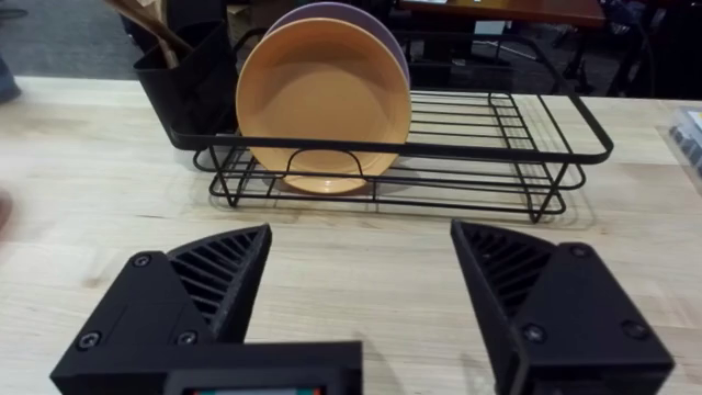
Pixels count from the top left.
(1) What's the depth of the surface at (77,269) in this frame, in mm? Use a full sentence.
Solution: The distance between the camera and the surface at (77,269) comes out to 358 mm.
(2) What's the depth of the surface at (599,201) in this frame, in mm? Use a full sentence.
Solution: The distance between the camera and the surface at (599,201) comes out to 426 mm.
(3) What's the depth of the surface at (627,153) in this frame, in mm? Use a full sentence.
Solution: The distance between the camera and the surface at (627,153) comes out to 495 mm.
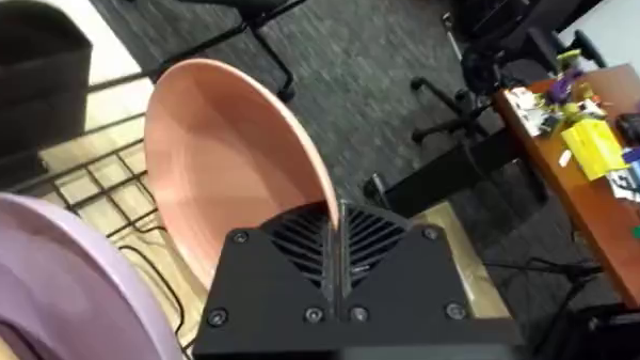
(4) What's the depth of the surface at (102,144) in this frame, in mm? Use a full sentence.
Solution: The distance between the camera and the surface at (102,144) comes out to 357 mm.
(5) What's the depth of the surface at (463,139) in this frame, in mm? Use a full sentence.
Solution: The distance between the camera and the surface at (463,139) comes out to 2614 mm.
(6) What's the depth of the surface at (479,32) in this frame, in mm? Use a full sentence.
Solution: The distance between the camera and the surface at (479,32) comes out to 3311 mm.
